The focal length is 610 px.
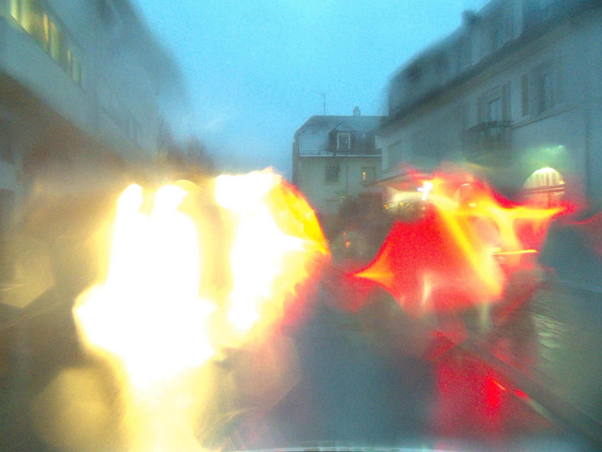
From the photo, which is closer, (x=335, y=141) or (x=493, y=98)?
(x=493, y=98)

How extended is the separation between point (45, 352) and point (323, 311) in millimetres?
12508

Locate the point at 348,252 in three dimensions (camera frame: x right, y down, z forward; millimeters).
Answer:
(1506, 786, 19084)

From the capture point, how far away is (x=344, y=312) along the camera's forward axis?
1025cm

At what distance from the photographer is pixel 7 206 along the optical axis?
50.7 feet

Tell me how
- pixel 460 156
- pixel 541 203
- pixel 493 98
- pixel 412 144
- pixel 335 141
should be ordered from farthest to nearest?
pixel 335 141 → pixel 412 144 → pixel 460 156 → pixel 493 98 → pixel 541 203

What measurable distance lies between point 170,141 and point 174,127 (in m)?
1.06

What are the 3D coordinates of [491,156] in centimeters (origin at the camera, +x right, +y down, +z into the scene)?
(731, -253, 2310)

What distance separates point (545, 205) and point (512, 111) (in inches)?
143

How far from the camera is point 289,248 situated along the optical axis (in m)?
32.0

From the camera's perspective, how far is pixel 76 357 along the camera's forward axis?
21558 mm

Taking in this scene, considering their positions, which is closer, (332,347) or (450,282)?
(332,347)

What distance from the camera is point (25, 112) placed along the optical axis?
16175mm

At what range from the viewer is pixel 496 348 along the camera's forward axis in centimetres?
714

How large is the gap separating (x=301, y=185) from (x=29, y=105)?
35.2 metres

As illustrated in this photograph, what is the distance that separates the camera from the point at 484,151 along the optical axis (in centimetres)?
2486

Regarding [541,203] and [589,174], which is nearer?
[589,174]

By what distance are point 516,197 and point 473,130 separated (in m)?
4.76

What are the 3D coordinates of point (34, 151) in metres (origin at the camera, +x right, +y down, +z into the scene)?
(-8.37, -2.22, 19.39)

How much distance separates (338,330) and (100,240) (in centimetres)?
2001

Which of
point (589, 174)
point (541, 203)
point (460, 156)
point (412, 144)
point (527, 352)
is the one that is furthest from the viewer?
point (412, 144)

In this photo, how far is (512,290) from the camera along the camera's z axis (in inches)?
382

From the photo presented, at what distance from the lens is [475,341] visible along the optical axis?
7660 mm
